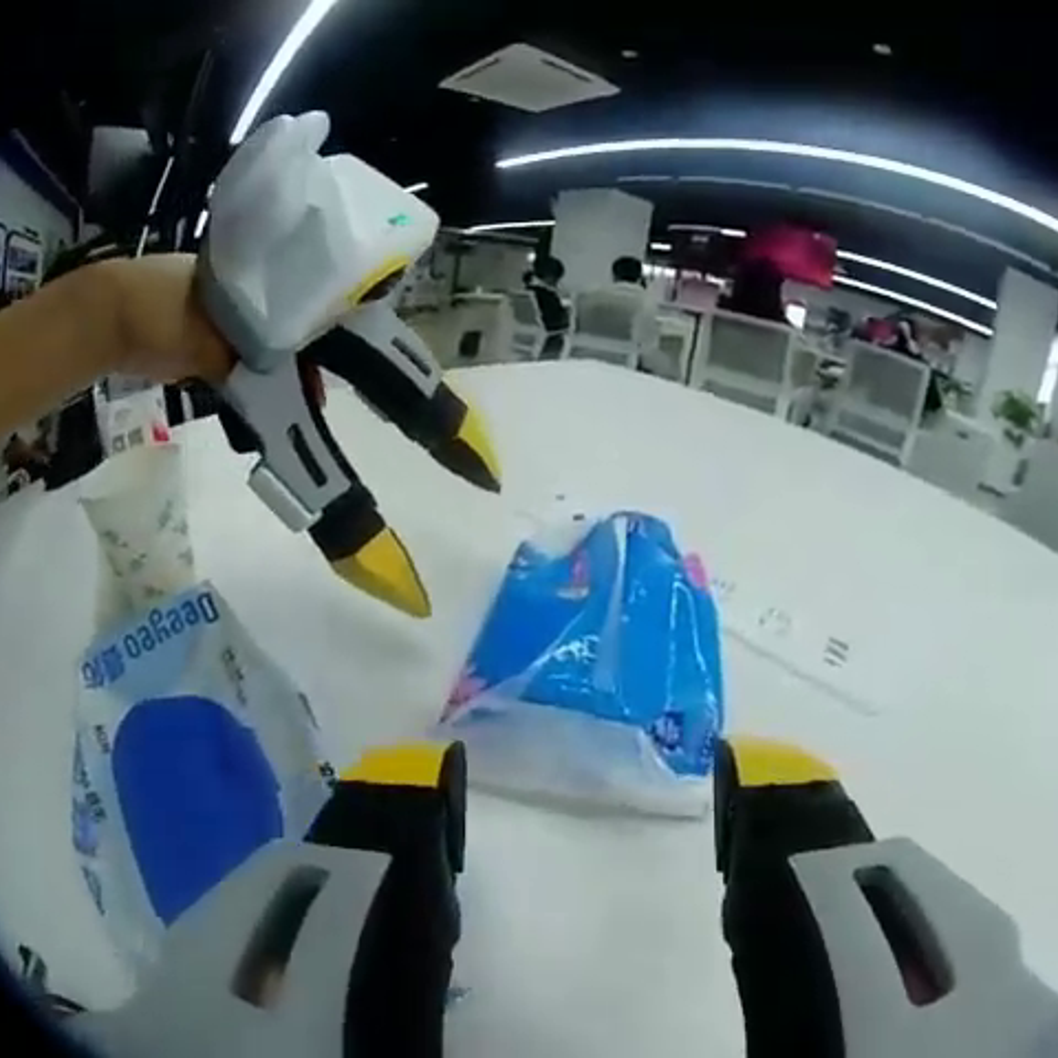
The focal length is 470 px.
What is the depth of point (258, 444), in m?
0.133
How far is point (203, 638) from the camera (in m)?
0.157
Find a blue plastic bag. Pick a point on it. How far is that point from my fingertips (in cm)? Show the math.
Where the fingertips would meet: pixel (624, 727), depth ≈ 12.8 cm
Blue plastic bag: pixel (589, 693), depth ≈ 13.4 cm
Ahead = object depth - fingertip depth = 13.4 - 12.8 = 0.6 cm
Right of the fingertips ≈ -1.0 cm
Down from the fingertips ≈ -0.9 cm
Distance = √(ahead² + right² + down²) = √(0.6² + (-1.0)² + (-0.9)²) = 1.5 cm
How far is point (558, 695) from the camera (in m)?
0.134
